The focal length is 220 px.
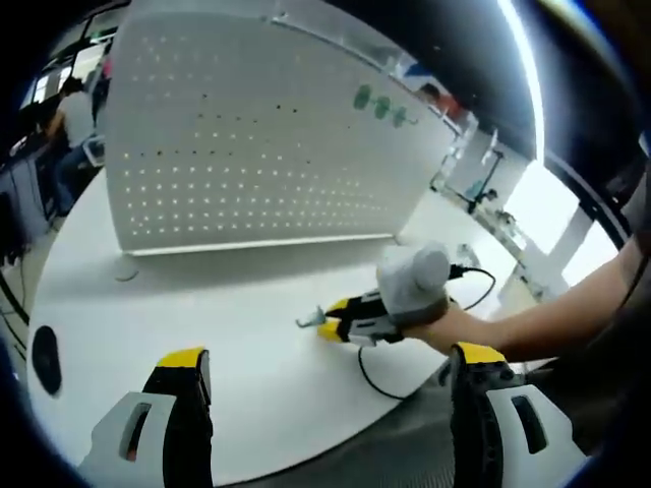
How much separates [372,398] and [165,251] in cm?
40.5

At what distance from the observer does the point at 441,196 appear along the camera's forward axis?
1668 mm

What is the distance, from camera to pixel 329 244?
19.59 inches

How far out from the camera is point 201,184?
26.6 cm

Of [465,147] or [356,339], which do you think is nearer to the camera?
[356,339]

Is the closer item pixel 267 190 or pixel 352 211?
pixel 267 190

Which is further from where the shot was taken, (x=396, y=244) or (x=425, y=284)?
(x=396, y=244)

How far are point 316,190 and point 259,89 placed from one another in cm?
21.1

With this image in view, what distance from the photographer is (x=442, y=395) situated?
0.262 meters

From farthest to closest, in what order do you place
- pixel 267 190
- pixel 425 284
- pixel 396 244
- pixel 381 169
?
pixel 396 244
pixel 381 169
pixel 267 190
pixel 425 284

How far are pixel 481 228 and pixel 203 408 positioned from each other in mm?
2011

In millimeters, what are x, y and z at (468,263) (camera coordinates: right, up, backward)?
(572, -62, -749)

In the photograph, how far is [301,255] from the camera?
433 millimetres

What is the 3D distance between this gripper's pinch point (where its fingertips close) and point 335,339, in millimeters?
165

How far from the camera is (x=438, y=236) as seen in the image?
0.838 metres

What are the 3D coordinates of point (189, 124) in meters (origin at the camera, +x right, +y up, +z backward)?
(-0.175, 0.157, -0.198)

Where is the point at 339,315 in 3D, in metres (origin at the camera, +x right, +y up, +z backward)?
(0.016, -0.099, -0.308)

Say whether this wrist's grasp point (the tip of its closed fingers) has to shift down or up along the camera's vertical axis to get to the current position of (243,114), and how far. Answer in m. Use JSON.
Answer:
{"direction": "up", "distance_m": 0.227}

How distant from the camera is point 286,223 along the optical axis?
1.333 feet

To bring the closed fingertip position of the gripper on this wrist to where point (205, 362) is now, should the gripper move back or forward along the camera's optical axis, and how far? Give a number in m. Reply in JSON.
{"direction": "back", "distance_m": 0.036}

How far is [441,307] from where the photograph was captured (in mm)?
187

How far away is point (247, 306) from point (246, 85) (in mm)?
308

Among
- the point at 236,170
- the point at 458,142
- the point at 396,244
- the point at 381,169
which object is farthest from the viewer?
the point at 458,142

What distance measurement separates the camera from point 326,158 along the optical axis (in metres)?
0.346

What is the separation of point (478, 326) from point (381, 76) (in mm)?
388

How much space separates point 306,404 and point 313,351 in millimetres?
81

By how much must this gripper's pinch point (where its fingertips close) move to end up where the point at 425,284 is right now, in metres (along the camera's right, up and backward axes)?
(0.086, 0.020, -0.046)
